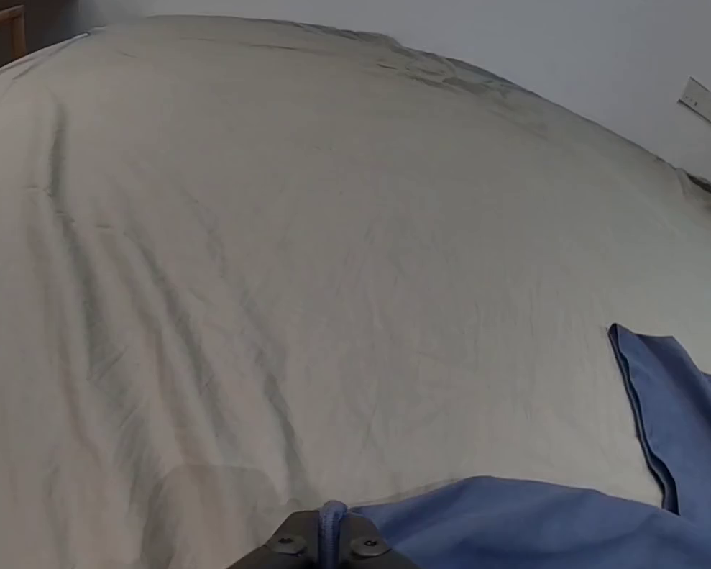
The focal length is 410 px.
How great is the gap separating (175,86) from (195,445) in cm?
49.6

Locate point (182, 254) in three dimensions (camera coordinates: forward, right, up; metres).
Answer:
(0.244, -0.109, 0.021)

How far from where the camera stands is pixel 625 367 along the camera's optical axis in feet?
0.86

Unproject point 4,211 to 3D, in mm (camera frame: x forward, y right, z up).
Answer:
(240, -271, 67)

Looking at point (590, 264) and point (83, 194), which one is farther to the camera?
point (590, 264)

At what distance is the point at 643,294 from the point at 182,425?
420 millimetres

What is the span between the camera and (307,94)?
527mm

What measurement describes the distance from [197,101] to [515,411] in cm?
46.9

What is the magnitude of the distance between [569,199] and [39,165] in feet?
1.91

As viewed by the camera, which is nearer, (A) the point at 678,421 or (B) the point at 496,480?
(B) the point at 496,480

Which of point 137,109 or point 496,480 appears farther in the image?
point 137,109

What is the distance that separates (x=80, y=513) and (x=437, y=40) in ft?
4.03

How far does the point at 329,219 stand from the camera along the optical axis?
1.002ft

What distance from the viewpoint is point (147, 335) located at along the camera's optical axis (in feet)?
0.64

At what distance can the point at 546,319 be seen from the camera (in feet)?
0.91

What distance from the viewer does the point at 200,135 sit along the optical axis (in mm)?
375

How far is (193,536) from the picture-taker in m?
0.13

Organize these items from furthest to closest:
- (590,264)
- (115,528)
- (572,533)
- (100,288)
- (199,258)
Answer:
1. (590,264)
2. (199,258)
3. (100,288)
4. (572,533)
5. (115,528)

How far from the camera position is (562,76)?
101.1 cm

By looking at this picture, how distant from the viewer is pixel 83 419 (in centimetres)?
15.2

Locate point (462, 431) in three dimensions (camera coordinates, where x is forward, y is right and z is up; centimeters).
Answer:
(19.5, 5.5, -7.4)

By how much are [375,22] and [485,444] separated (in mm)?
1147

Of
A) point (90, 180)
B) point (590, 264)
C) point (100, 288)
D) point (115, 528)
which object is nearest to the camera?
point (115, 528)
